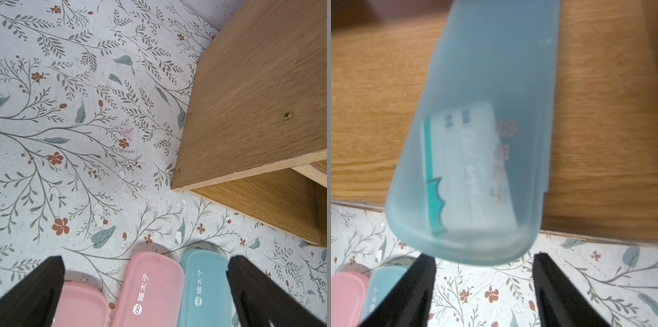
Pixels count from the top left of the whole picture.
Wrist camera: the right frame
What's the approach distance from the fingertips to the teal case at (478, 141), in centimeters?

2.0

